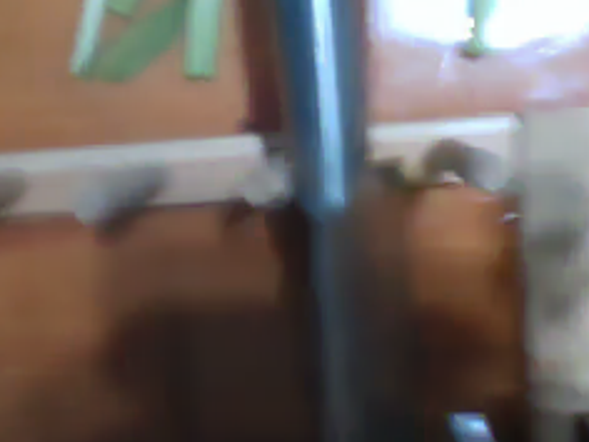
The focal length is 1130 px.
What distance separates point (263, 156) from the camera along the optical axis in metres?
0.34

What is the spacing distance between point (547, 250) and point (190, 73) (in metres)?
0.12

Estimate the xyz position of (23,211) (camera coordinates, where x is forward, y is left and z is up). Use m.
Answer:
(0.338, 0.080, 0.003)

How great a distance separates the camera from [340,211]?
9.90 inches

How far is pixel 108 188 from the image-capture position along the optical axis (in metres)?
0.32

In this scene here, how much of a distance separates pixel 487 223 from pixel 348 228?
0.11 m

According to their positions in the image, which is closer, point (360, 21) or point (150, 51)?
point (360, 21)

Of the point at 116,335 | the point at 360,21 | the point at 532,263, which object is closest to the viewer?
the point at 360,21

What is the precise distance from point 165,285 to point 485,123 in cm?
11.1

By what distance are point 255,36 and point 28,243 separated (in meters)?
0.10

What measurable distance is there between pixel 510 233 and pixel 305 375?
7.8 cm

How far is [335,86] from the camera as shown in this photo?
248mm

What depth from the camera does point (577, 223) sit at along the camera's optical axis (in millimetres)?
330

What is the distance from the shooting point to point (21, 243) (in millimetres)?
355

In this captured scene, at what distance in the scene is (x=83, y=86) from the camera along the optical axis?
13.73 inches

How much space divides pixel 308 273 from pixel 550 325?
7.5 cm

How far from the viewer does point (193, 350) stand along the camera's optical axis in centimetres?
35.6

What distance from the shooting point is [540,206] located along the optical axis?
331 millimetres

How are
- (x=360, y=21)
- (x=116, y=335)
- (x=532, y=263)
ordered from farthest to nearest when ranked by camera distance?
1. (x=116, y=335)
2. (x=532, y=263)
3. (x=360, y=21)

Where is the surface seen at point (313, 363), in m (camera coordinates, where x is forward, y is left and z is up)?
(0.354, -0.006, -0.044)

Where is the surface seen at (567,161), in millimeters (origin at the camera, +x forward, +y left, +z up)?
(328, -80, 18)

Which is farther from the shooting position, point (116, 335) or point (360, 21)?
point (116, 335)

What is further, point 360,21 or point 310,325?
point 310,325
